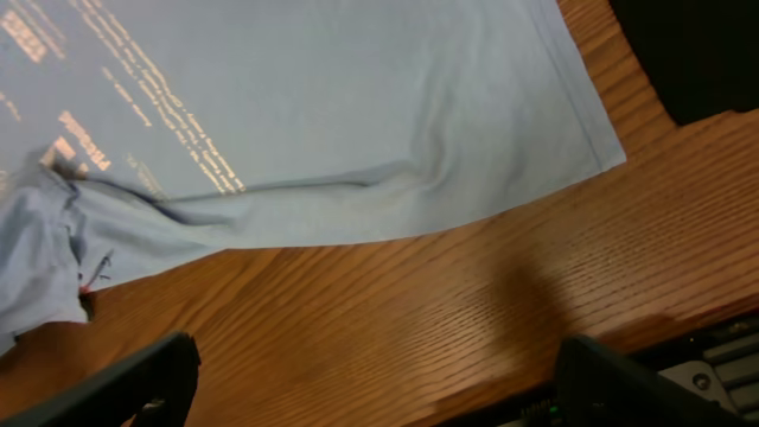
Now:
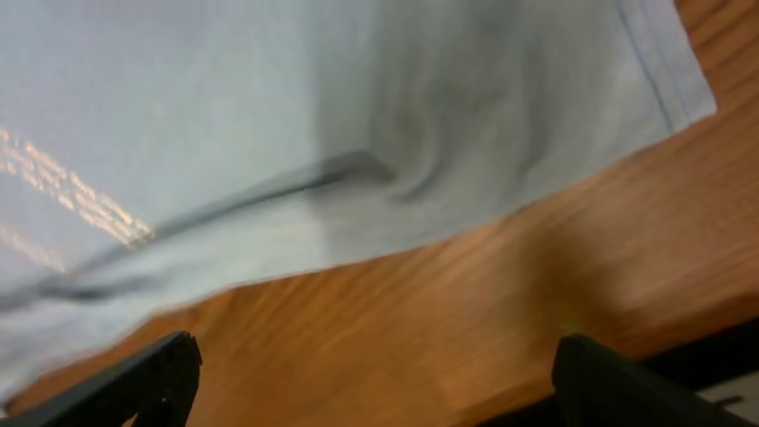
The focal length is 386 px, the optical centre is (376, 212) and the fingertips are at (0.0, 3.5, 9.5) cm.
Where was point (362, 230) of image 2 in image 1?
[393, 214]
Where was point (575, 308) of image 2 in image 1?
[536, 307]
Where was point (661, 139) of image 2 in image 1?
[594, 175]
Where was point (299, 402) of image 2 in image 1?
[299, 367]
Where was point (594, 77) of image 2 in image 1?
[553, 129]
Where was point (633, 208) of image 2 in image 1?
[577, 226]
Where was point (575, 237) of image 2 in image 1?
[537, 244]
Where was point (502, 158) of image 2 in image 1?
[494, 174]
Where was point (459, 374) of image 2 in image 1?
[436, 358]
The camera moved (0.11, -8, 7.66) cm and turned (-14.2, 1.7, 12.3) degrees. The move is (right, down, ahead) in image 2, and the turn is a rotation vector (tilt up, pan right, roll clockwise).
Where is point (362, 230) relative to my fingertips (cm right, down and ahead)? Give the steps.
In image 1: (393, 214)
Lens distortion: small
Without the rotation = (393, 214) rotated by (14.2, -1.7, -12.3) degrees = (371, 115)
Parallax in y = 115 - 230 = -115 px
Pixels from centre = 115 - 212 = -97 px
Depth = (focal length × move down - pixels from centre × move ahead) / parallax = (386 × (-8) - (-97) × 7.66) / (-115) = (-3088 - (-743.02)) / (-115) = -2344.98 / (-115) = 20.4 cm
Right of the camera = (x - centre x) × depth / focal length = (362 - 376) × 20.4 / 386 = -0.7 cm
Down from the camera = (y - centre y) × depth / focal length = (230 - 212) × 20.4 / 386 = 1.0 cm
Offset = (right, down, depth) - fingertips = (-0.7, 1.0, 20.4) - (0.0, 3.5, 9.5) = (-0.7, -2.5, 10.9) cm
Between the fingers? no
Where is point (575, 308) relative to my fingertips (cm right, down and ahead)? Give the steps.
In image 1: (536, 307)
Lens distortion: small
Without the rotation = (536, 307) rotated by (14.2, -1.7, -12.3) degrees = (526, 176)
Parallax in y = 176 - 308 = -132 px
Pixels from centre = 176 - 212 = -36 px
Depth = (focal length × move down - pixels from centre × move ahead) / parallax = (386 × (-8) - (-36) × 7.66) / (-132) = (-3088 - (-275.76)) / (-132) = -2812.24 / (-132) = 21.3 cm
Right of the camera ≈ 11.1 cm
Down from the camera ≈ 5.4 cm
Offset = (right, down, depth) - fingertips = (11.1, 5.4, 21.3) - (0.0, 3.5, 9.5) = (11.1, 1.9, 11.8) cm
Between the fingers? no
